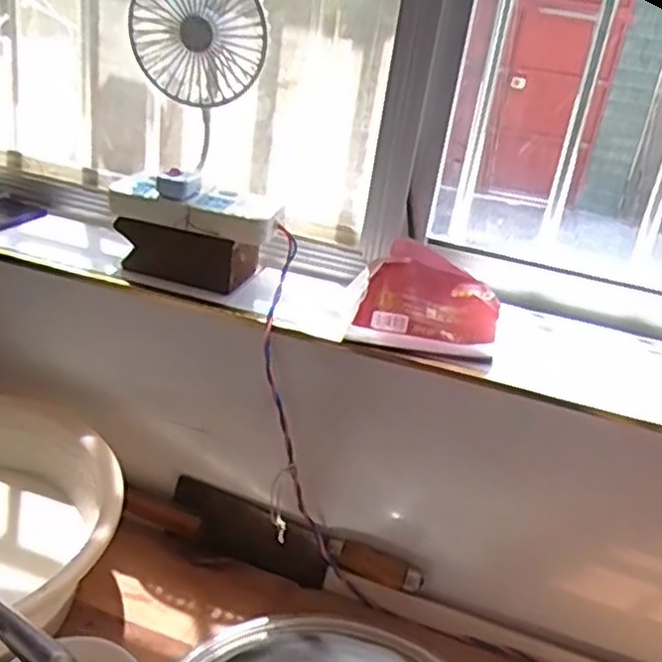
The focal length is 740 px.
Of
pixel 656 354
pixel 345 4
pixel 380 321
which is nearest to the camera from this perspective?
pixel 380 321

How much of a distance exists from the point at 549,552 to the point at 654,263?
1.228 feet

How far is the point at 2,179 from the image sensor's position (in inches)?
39.07

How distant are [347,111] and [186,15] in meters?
0.229

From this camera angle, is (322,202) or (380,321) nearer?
(380,321)

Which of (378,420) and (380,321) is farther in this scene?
(378,420)

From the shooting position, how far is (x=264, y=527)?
81.1 cm

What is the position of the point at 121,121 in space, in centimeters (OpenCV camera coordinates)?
(-25.5, -25.5, 89.2)

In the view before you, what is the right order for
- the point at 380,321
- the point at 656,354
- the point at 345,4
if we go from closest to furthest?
the point at 380,321
the point at 656,354
the point at 345,4

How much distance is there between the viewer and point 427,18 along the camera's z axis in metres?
0.751

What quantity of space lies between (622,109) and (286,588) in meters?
0.675

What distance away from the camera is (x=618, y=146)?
89.4 centimetres

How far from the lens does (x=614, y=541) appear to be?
2.988 ft

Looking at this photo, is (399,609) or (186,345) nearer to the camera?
(399,609)

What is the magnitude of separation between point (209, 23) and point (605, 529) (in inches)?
28.95

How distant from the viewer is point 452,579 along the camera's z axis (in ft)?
2.661

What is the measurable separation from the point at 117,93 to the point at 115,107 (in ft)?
0.055

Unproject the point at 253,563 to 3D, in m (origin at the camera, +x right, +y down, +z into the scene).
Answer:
(-0.086, 0.257, 0.828)

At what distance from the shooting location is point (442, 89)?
780 mm

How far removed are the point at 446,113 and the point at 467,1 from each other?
0.112 m

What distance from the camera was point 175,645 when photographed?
75.9 cm

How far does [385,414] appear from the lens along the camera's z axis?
83.4 centimetres

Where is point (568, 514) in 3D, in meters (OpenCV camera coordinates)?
(0.279, 0.216, 0.889)
